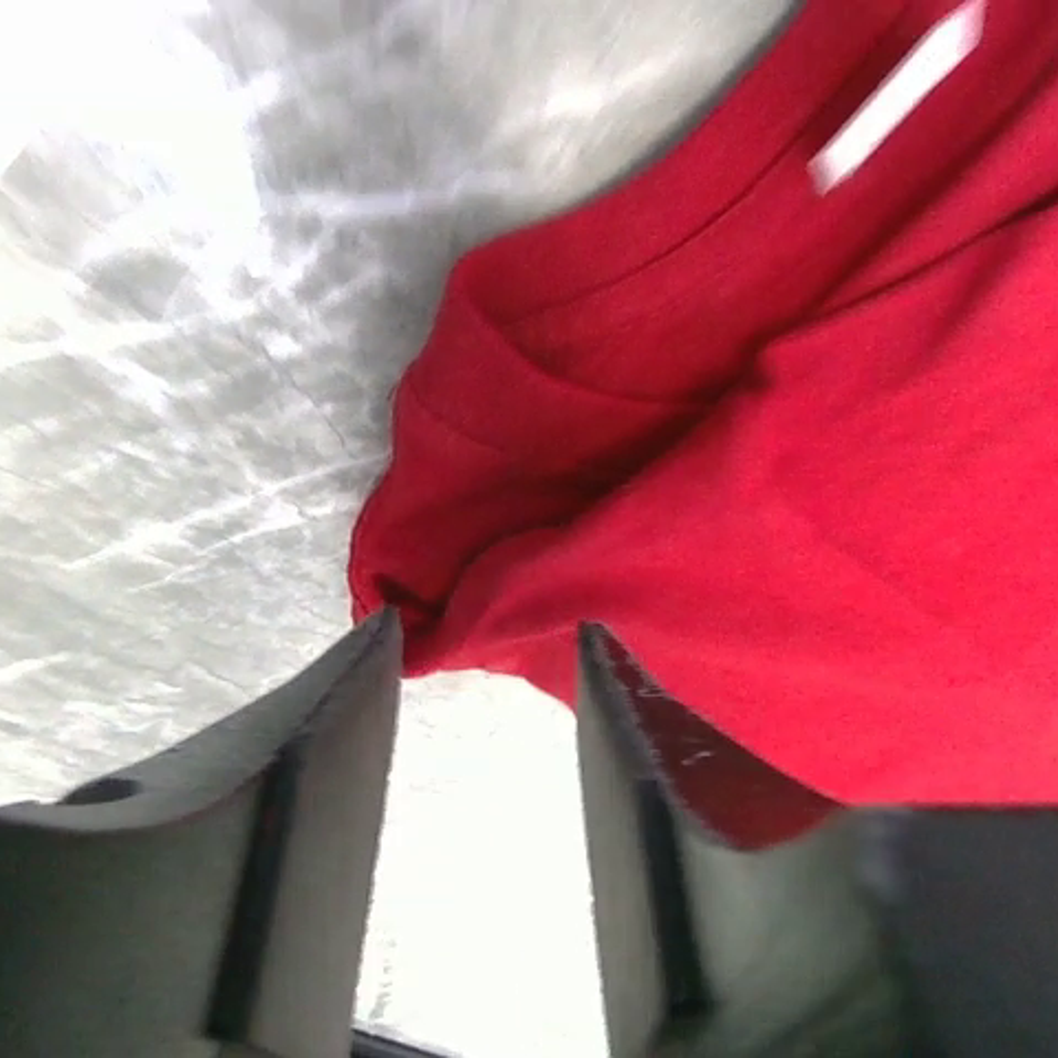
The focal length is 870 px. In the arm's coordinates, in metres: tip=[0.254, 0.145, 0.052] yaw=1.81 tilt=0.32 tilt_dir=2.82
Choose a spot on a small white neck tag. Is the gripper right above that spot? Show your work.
Small white neck tag: pixel (953, 38)
Spot straight below the gripper: (463, 511)
Gap right in the image ≈ 0.080 m
Gap up in the image ≈ 0.087 m
Image right, in the arm's axes = (cos(yaw), sin(yaw)) = (cos(1.81), sin(1.81)) = (-0.237, 0.972)
Image up, in the arm's axes = (-sin(yaw), cos(yaw)) = (-0.972, -0.237)
Move = gap right * image right + gap up * image up = 0.080 * (-0.237, 0.972) + 0.087 * (-0.972, -0.237) = (-0.104, 0.057) m
New position = tip + move = (0.254, 0.145) + (-0.104, 0.057) = (0.150, 0.202) m
Distance to move = sqrt((-0.104)^2 + 0.057^2) = 0.119 m
Lined up (within 0.02 m)? 0.119 >= 0.02, so no
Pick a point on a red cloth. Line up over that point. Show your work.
Red cloth: pixel (869, 450)
Spot straight below the gripper: (463, 511)
Gap right in the image ≈ 0.087 m
Gap up in the image ≈ 0.010 m
Image right, in the arm's axes = (cos(yaw), sin(yaw)) = (cos(1.81), sin(1.81)) = (-0.237, 0.972)
Image up, in the arm's axes = (-sin(yaw), cos(yaw)) = (-0.972, -0.237)
Move = gap right * image right + gap up * image up = 0.087 * (-0.237, 0.972) + 0.010 * (-0.972, -0.237) = (-0.030, 0.082) m
New position = tip + move = (0.254, 0.145) + (-0.030, 0.082) = (0.224, 0.227) m
Distance to move = sqrt((-0.030)^2 + 0.082^2) = 0.087 m
Lined up to begin with (within 0.02 m)? 0.087 >= 0.02, so no
